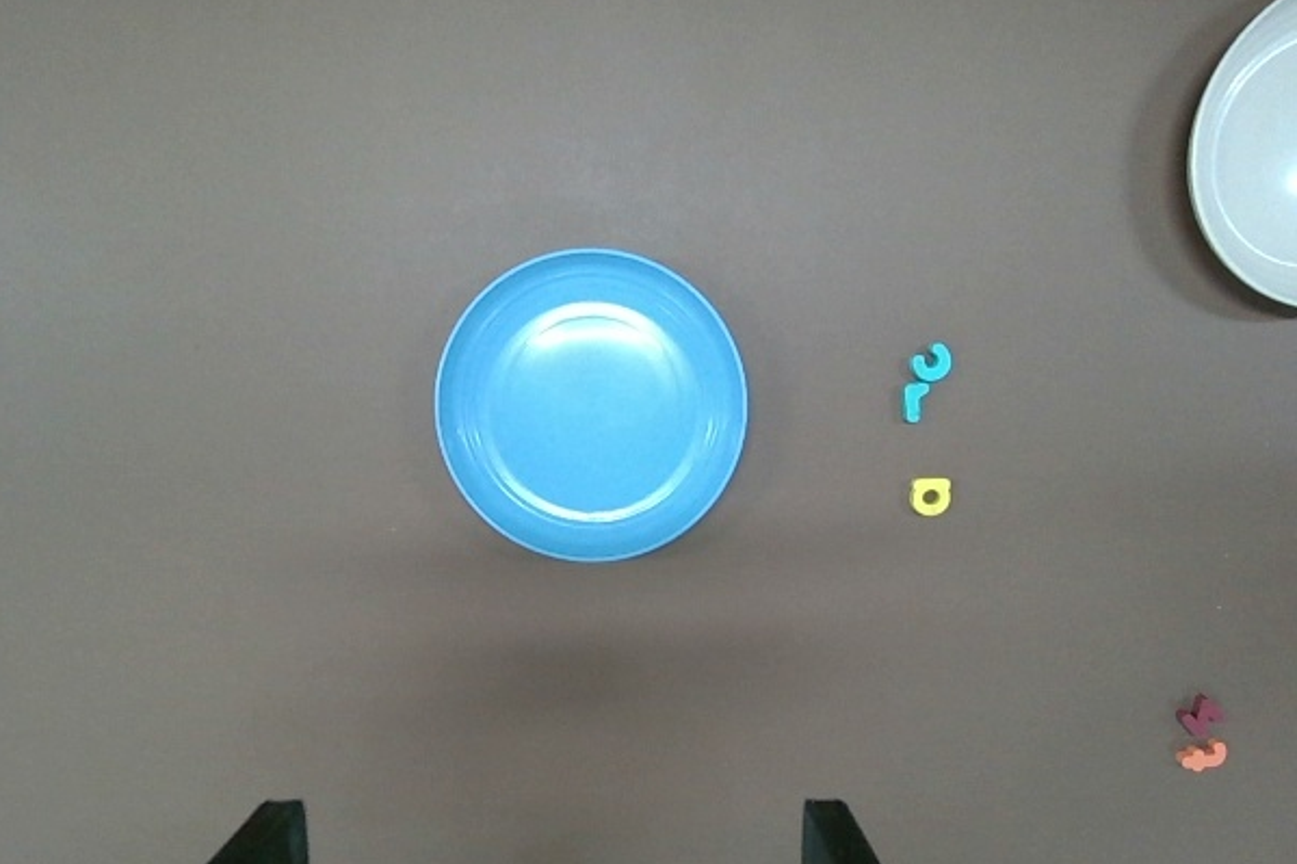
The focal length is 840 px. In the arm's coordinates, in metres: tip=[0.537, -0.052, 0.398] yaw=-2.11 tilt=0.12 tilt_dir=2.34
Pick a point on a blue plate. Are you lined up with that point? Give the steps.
Blue plate: at (592, 399)
Spot straight below the gripper: (613, 474)
Offset right in the image ≈ -0.013 m
Offset up in the image ≈ 0.049 m
Image right, in the arm's axes = (cos(yaw), sin(yaw)) = (cos(-2.11), sin(-2.11)) = (-0.513, -0.858)
Image up, in the arm's axes = (-sin(yaw), cos(yaw)) = (0.858, -0.513)
Move = offset right · image right + offset up · image up = -0.013 · (-0.513, -0.858) + 0.049 · (0.858, -0.513) = (0.049, -0.014) m
Goal = tip + move = (0.537, -0.052) + (0.049, -0.014) = (0.586, -0.066) m
Length of the move = √(0.049² + (-0.014)²) = 0.051 m
Lined up (within 0.02 m)? 0.051 ≥ 0.02, so no
